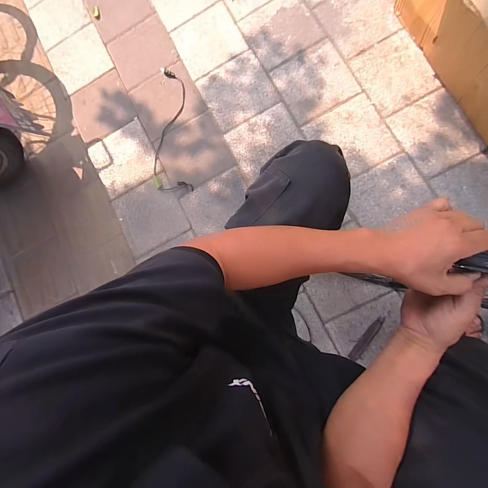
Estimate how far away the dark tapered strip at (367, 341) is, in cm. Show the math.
Opposite edges: (381, 316), (351, 360)
Physical span ≈ 16.4 cm
Span in pixels = √((381 − 351)² + (360 − 316)²) = 53 px
Focal length ≈ 280 px
Distance = focal length × physical span / span in pixels = 280 × 16.4 / 53 = 86.6 cm
